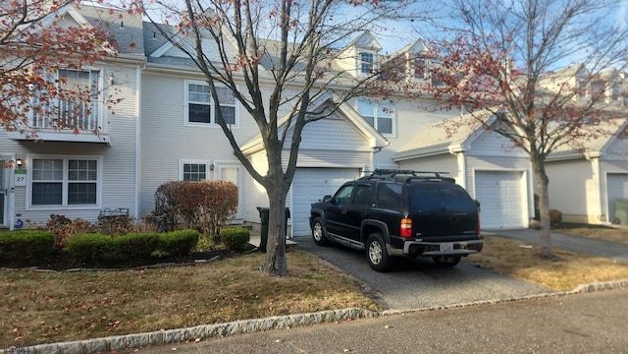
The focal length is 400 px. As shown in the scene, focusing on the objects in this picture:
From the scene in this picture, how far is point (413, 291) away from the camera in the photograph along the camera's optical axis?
23.7 feet

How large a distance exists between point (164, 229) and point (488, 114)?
1063 cm

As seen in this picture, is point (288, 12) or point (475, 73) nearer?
point (288, 12)

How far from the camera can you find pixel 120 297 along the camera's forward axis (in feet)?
20.6

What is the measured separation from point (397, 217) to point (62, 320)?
568cm

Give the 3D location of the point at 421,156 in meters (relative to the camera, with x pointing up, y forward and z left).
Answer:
(0.81, 16.09, -4.32)

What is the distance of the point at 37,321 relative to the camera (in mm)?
5273

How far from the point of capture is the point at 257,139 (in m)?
13.9

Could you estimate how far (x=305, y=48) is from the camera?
7.56 metres

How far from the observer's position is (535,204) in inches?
665

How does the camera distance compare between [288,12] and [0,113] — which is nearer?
[0,113]

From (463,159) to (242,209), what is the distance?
330 inches

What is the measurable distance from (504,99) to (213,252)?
8408 mm

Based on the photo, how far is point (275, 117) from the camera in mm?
7512

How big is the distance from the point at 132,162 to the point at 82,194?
70.5 inches

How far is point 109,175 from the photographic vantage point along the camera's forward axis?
1301 cm

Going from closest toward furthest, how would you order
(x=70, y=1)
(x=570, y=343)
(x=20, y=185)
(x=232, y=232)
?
1. (x=570, y=343)
2. (x=70, y=1)
3. (x=232, y=232)
4. (x=20, y=185)

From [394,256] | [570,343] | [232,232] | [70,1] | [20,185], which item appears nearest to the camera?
[570,343]

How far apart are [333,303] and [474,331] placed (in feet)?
6.66

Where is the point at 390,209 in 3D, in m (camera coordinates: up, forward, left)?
(-0.67, 8.17, -1.55)

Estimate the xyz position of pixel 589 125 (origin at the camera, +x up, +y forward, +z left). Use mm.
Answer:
(1352, 10508, -7223)

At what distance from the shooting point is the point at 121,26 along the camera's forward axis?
583 inches
